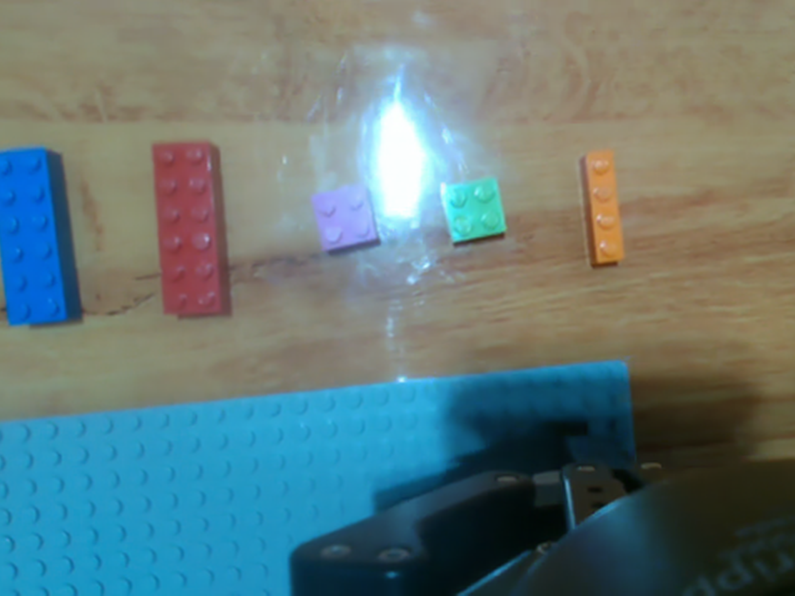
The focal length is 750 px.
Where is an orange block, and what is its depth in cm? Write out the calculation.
Location: (600, 172)
Edge pixels: (596, 151), (608, 262)
Span in pixels = sqrt((608 - 596)^2 + (262 - 151)^2) = 112 px
Physical span ≈ 3.3 cm
Depth = focal length * physical span / span in pixels = 750 * 3.3 / 112 = 22.1 cm
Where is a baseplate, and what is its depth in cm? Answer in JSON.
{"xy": [151, 501], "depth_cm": 22.3}
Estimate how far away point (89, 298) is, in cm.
22.3
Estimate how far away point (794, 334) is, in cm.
23.4
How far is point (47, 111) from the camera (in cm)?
22.0
